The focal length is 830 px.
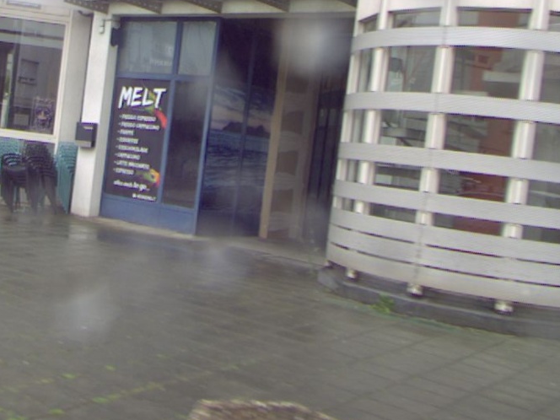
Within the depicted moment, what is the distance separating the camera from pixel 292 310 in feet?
24.1

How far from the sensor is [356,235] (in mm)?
8380

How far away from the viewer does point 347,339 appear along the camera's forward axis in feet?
21.6

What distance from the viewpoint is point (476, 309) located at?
7.76 metres

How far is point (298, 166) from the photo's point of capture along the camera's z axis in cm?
1386

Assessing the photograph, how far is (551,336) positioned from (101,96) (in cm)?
757

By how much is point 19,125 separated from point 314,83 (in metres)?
6.41

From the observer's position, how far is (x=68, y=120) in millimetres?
13527

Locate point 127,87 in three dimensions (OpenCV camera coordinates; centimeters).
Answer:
(-236, -184, 1272)

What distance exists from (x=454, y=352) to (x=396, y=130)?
149 inches

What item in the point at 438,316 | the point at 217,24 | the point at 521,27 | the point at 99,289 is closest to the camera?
the point at 99,289

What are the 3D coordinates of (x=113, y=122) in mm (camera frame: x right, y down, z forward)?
(-2597, -1313, 12797)

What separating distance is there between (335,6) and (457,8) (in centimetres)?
316

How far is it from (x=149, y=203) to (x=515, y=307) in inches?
242

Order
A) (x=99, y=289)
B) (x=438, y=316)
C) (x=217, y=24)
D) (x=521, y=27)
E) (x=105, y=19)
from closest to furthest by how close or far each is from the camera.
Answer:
(x=99, y=289), (x=438, y=316), (x=521, y=27), (x=217, y=24), (x=105, y=19)

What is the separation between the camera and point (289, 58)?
1327 centimetres

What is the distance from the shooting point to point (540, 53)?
7.60 meters

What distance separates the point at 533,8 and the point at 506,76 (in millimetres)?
589

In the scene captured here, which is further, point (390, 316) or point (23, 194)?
point (23, 194)

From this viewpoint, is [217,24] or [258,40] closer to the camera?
[217,24]

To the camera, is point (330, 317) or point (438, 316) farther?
point (438, 316)

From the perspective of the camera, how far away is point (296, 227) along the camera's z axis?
14124 millimetres

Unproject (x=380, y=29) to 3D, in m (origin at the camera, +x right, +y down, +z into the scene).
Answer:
(1.09, -1.95, 9.68)
